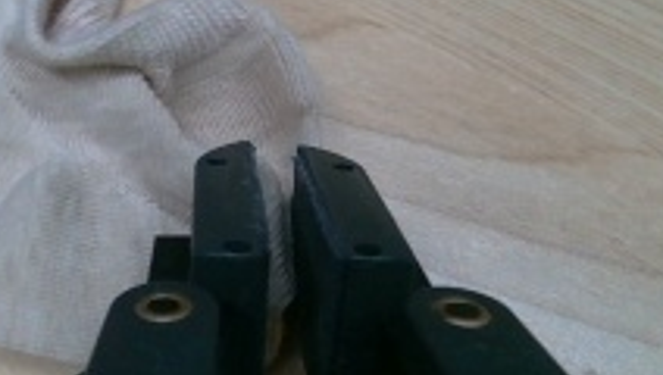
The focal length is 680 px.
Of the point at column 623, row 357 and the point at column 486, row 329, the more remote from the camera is the point at column 623, row 357.
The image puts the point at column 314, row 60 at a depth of 0.13 m.
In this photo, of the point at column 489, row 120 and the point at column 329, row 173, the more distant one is the point at column 489, row 120.
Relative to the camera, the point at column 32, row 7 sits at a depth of 0.11 m.
